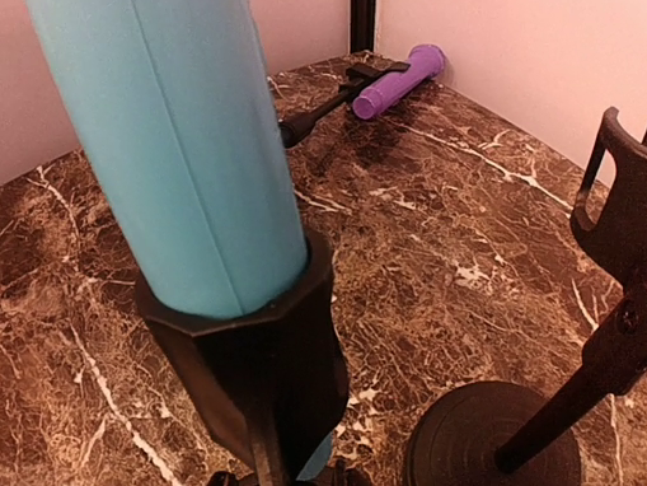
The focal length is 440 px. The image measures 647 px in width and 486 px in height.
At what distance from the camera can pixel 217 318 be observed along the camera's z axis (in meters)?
0.074

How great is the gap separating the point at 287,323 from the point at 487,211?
346 mm

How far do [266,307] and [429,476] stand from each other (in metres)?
0.188

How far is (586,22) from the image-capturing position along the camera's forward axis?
382 millimetres

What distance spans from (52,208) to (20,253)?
6.4 centimetres

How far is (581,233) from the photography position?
0.134m

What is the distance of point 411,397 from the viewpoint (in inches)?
10.13

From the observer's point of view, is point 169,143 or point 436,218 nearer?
point 169,143

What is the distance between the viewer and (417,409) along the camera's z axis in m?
0.251

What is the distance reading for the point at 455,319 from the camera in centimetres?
29.9

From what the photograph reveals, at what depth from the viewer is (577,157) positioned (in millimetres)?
472

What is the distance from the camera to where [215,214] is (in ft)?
0.215

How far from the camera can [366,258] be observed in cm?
33.8

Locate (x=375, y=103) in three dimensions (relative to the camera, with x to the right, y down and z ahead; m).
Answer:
(0.055, -0.142, 0.430)

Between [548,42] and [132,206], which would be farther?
[548,42]

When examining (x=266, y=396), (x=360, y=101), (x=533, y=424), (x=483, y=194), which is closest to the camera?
(x=266, y=396)

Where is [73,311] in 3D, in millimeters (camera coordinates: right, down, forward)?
(-193, 51, 294)

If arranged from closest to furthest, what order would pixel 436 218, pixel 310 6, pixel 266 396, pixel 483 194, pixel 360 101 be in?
pixel 266 396 < pixel 436 218 < pixel 483 194 < pixel 360 101 < pixel 310 6

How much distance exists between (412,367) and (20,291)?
0.318 m

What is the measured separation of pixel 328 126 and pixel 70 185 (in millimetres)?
289

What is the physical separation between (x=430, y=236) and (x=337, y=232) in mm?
78

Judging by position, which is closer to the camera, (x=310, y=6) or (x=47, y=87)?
(x=47, y=87)

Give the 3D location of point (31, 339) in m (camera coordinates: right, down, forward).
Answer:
(-0.221, 0.071, 0.273)
